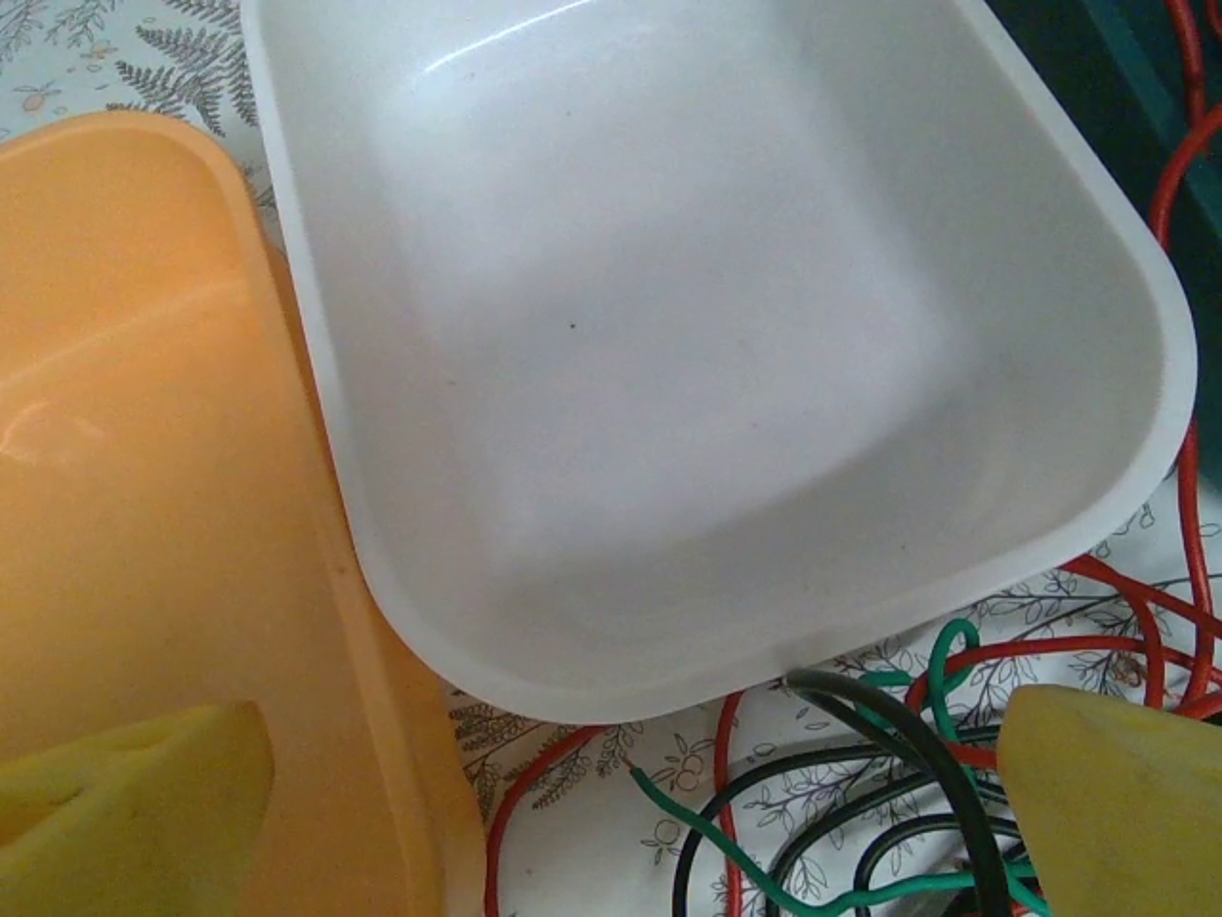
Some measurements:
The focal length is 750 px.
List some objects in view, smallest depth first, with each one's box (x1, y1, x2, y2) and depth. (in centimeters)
dark green plastic container: [987, 0, 1222, 483], 15.3 cm
green wire: [928, 619, 1052, 917], 15.5 cm
red cable: [905, 634, 1222, 770], 15.9 cm
red cable: [1128, 596, 1167, 711], 16.2 cm
black cable: [853, 814, 1022, 917], 16.7 cm
red cable: [1062, 556, 1222, 638], 17.5 cm
red cable: [714, 692, 743, 917], 18.1 cm
red cable: [483, 726, 605, 917], 18.6 cm
white plastic tub: [244, 0, 1195, 722], 21.5 cm
orange plastic tub: [0, 113, 483, 917], 21.9 cm

